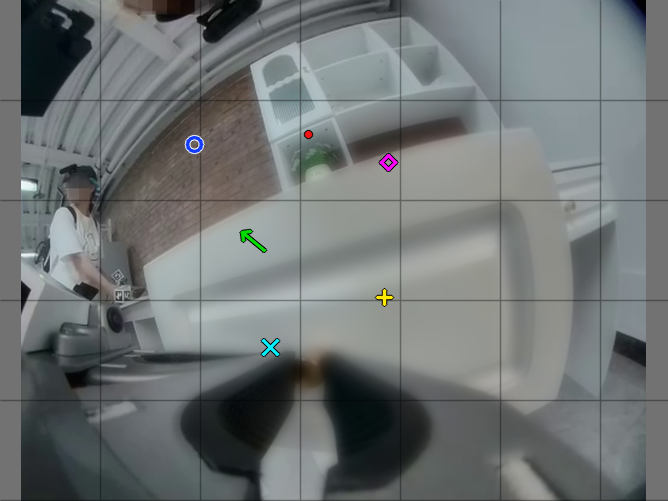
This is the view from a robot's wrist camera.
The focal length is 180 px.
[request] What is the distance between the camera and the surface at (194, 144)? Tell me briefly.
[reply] That's 119.3 centimeters.
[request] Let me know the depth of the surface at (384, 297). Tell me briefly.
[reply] It's 11.1 centimeters away.
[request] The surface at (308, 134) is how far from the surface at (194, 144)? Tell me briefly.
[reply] Looks like 124.4 centimeters.
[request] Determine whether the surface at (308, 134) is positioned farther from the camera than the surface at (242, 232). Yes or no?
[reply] Yes
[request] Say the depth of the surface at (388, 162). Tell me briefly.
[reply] Approximately 11.1 centimeters.
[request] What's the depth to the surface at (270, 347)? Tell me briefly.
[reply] Its depth is about 11.6 centimeters.
